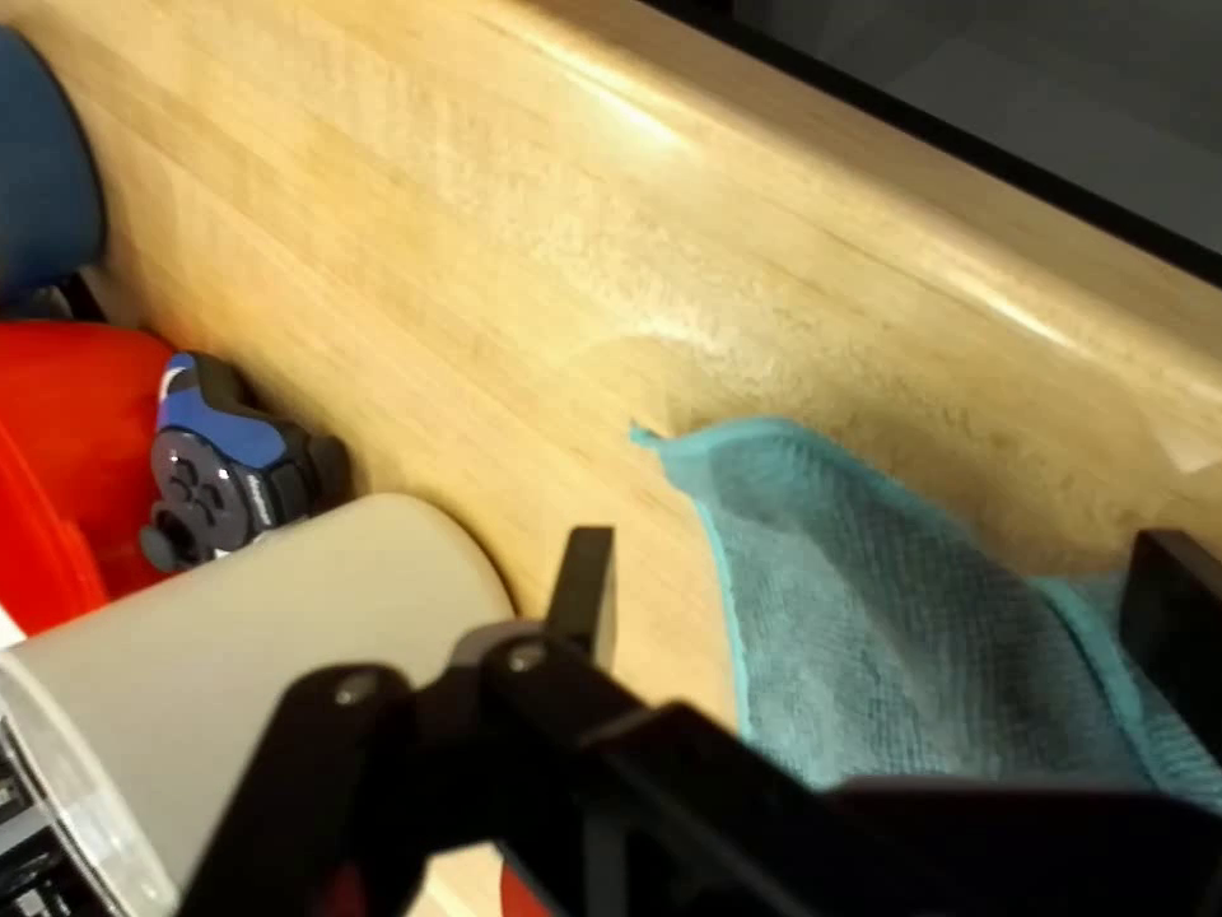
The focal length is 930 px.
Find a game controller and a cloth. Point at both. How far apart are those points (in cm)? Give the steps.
Game controller: at (246, 473), depth ≈ 29.9 cm
Cloth: at (924, 664), depth ≈ 17.0 cm
Gap across the image ≈ 19.0 cm
Depth gap = 29.9 − 17.0 = 12.9 cm
Straight-line distance = √(gap across the image² + depth gap²) = √(19.0² + 12.9²) = 23.0 cm
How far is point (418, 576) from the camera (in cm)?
27.5
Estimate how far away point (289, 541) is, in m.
0.273
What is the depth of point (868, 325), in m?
0.176
